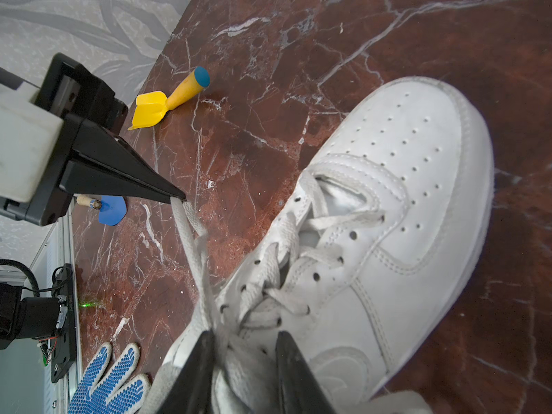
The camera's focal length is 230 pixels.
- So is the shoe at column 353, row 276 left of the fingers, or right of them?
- right
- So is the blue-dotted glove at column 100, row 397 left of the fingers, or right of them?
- left
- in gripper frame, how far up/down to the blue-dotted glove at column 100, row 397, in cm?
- down 25.7 centimetres
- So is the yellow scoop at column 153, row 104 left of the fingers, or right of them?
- left
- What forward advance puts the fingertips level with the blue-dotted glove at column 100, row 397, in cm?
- 10.9 centimetres
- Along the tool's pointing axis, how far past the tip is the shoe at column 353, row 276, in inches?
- 0.7 inches
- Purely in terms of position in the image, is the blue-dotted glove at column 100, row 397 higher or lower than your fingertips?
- lower
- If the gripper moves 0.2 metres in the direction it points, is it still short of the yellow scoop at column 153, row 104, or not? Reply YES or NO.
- YES
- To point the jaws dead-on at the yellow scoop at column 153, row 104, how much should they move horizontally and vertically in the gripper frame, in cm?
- left 15.5 centimetres, then up 5.6 centimetres
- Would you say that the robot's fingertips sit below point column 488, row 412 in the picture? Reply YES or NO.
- NO
